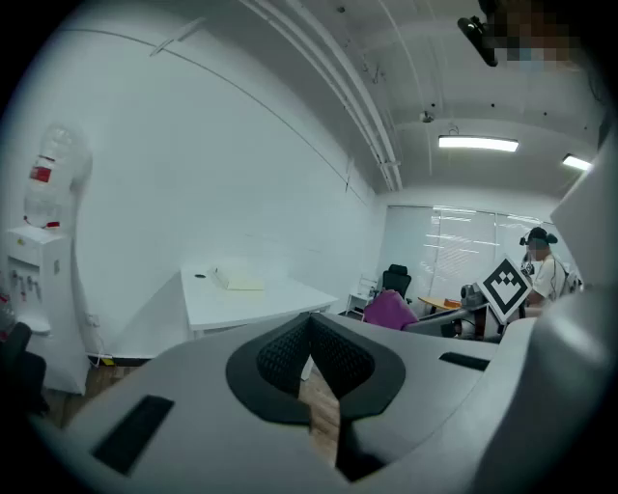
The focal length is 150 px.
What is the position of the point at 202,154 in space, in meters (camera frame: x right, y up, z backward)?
(-0.699, 0.591, -0.727)

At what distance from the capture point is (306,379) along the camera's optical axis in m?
1.04

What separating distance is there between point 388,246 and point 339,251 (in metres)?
1.50

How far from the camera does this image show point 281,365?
71 mm

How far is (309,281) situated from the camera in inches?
68.22

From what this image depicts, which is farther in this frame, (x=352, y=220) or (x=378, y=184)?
(x=378, y=184)

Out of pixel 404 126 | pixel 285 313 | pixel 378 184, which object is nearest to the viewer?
pixel 285 313

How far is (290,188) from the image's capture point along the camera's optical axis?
1.33m

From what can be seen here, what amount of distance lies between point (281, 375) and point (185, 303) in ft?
2.01

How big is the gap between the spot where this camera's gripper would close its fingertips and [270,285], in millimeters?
980

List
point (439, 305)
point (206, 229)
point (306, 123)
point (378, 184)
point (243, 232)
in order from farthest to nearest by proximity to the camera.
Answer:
point (378, 184)
point (439, 305)
point (306, 123)
point (243, 232)
point (206, 229)

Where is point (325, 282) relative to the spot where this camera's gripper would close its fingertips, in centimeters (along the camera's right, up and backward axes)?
(21.3, -46.5, -191.1)

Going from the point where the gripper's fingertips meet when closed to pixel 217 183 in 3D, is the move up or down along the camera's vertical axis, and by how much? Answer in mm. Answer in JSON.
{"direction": "up", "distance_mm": 473}

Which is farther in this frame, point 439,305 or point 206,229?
point 439,305

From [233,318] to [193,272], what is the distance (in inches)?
22.04

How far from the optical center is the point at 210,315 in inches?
17.36

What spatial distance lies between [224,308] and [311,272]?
4.169 feet

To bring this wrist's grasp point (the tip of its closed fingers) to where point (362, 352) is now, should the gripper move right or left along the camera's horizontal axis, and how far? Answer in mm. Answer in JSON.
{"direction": "right", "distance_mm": 18}

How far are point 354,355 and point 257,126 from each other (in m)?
1.45

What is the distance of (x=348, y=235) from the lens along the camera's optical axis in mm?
2365

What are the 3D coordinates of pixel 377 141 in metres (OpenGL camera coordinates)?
(0.980, 1.537, -1.763)

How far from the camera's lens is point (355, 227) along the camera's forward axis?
100.73 inches

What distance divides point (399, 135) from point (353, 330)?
359.3cm

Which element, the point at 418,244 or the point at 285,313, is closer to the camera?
the point at 285,313

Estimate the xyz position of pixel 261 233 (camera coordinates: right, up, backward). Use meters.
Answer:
(-0.405, 0.105, -1.165)

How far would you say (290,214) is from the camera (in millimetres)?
1378

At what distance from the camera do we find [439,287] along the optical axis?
7.320 ft
